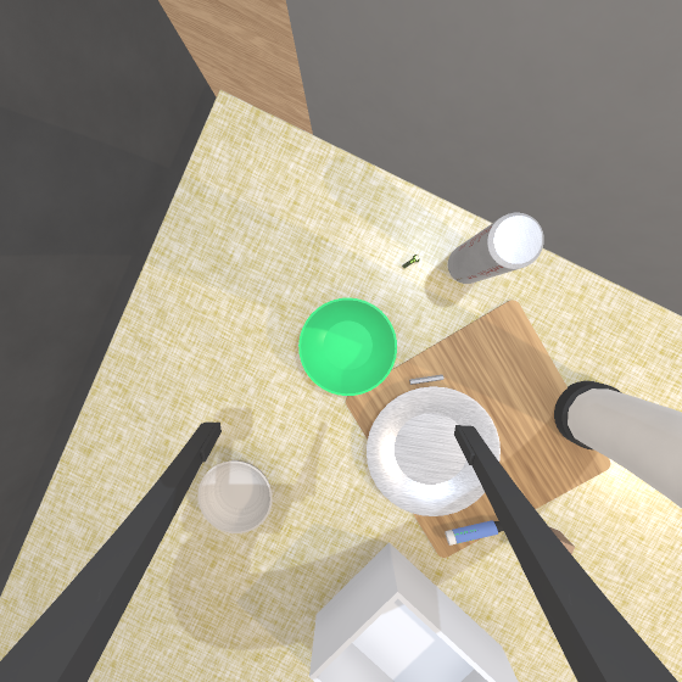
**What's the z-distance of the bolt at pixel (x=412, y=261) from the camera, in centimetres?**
42.9 centimetres

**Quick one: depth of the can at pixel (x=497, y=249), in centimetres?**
30.2 centimetres

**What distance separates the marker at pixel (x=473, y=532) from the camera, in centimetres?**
43.9 centimetres

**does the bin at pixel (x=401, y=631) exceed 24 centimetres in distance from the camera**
yes

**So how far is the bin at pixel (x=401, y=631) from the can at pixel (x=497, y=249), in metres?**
0.544 metres

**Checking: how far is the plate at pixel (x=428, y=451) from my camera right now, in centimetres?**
44.5 centimetres

